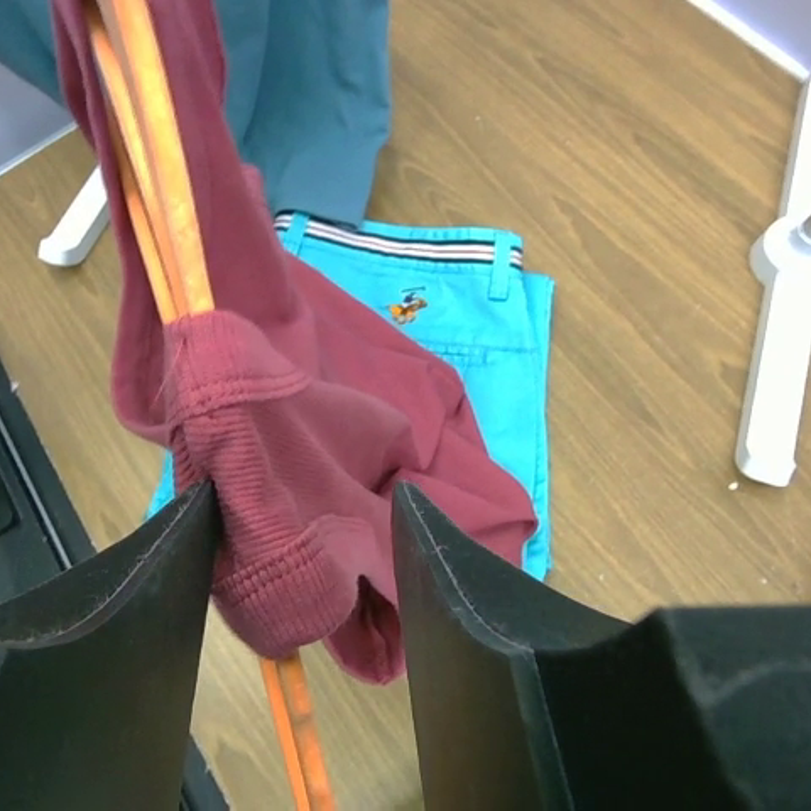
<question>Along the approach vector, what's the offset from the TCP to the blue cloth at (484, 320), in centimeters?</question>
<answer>28.6 centimeters or so.</answer>
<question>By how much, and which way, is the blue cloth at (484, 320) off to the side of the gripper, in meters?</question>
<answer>0.123 meters to the right, approximately.</answer>
